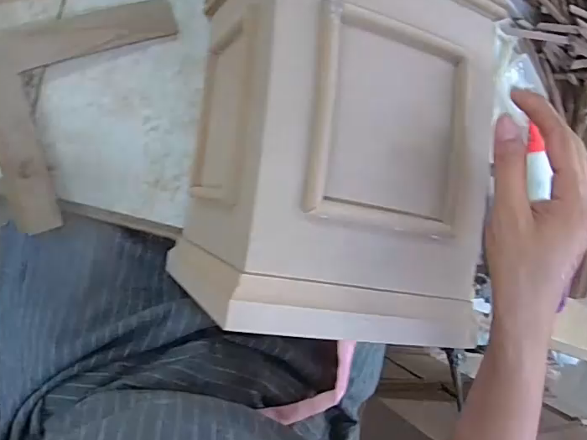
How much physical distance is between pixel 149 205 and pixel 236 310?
209 mm

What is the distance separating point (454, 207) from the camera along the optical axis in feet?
1.216

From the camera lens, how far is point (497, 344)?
0.305 metres

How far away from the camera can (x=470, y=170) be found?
375 millimetres

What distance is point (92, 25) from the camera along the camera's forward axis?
433mm

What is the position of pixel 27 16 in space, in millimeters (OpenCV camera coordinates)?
(-237, -202, 421)

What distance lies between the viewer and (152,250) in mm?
493

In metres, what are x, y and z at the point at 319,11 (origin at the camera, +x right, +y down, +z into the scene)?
(0.024, -0.133, 0.319)

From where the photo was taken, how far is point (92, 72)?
44.2 centimetres

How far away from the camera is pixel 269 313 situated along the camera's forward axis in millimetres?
312

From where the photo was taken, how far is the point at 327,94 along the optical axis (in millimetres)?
321

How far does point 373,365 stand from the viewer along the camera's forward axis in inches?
21.89

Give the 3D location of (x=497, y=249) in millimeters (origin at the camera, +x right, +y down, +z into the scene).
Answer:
(124, 14, 294)

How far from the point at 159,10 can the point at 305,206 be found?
27.3 cm
